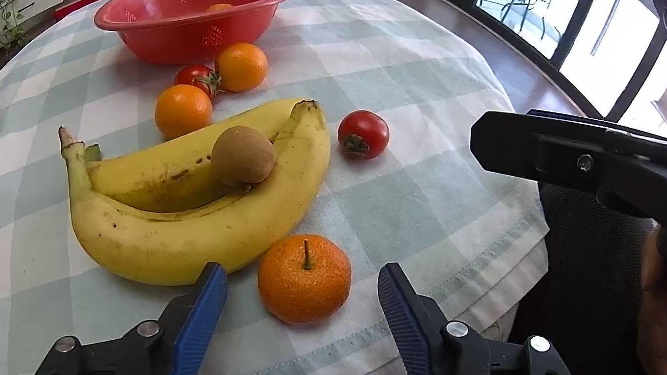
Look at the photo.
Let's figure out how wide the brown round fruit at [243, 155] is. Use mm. 28
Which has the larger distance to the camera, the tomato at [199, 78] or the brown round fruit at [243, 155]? tomato
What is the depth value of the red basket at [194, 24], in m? 0.188
